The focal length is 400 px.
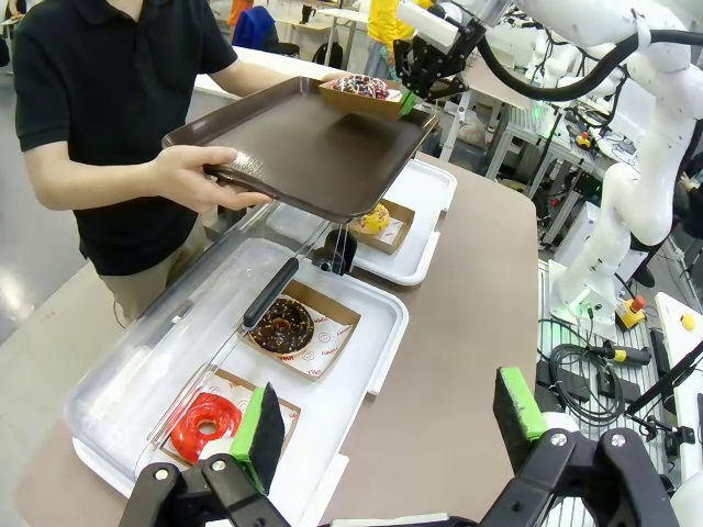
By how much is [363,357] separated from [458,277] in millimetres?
285

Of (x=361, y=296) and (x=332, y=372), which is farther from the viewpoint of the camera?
(x=361, y=296)

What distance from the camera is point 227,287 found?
0.60 metres

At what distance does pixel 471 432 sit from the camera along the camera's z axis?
518 mm

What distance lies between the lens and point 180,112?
1.969ft

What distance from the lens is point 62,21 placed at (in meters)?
0.35

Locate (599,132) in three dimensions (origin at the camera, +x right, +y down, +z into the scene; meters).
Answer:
(1.686, -0.931, 2.226)

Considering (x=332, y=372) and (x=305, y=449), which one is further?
(x=332, y=372)

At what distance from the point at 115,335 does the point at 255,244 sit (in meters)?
1.11

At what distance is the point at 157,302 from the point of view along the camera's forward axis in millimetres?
530

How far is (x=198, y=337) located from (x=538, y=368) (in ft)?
2.31

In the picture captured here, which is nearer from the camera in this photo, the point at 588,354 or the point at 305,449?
the point at 305,449

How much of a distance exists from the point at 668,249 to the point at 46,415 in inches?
203.29

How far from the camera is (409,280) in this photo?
2.197ft

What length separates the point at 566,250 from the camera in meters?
2.29

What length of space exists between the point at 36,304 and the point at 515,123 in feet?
9.13

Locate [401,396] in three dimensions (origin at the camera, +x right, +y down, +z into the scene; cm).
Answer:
(7.1, 18.0, 53.9)

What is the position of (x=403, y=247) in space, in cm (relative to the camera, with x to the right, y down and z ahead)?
(10.0, -4.1, 75.3)

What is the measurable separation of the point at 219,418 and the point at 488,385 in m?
0.40

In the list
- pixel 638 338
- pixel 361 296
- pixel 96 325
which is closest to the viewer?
pixel 361 296

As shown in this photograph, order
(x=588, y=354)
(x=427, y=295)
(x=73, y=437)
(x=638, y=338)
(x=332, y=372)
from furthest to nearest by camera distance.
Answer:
(x=638, y=338)
(x=588, y=354)
(x=427, y=295)
(x=332, y=372)
(x=73, y=437)

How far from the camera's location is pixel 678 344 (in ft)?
2.84

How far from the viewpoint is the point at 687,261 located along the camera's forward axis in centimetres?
313.3
